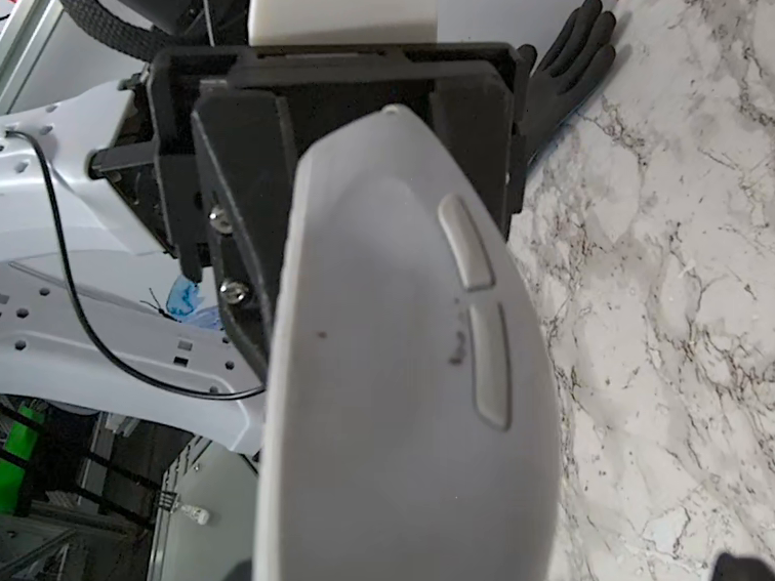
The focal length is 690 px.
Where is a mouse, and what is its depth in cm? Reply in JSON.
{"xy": [405, 454], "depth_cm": 8.1}
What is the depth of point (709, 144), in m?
0.470
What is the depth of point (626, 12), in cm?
60.9
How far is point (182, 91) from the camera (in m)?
0.172
